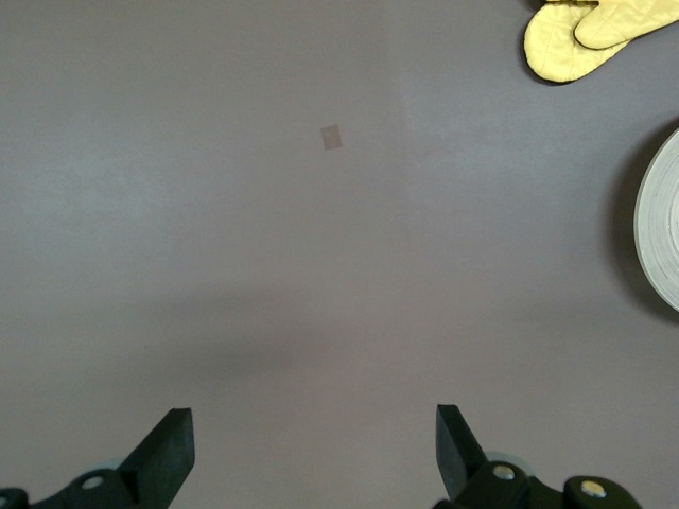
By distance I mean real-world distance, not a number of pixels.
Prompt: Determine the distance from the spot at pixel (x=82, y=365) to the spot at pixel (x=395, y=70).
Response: 61.0cm

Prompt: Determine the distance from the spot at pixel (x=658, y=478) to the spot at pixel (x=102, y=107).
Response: 94.2cm

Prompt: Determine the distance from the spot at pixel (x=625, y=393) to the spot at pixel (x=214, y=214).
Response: 62.9cm

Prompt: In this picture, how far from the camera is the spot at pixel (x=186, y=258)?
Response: 57.6cm

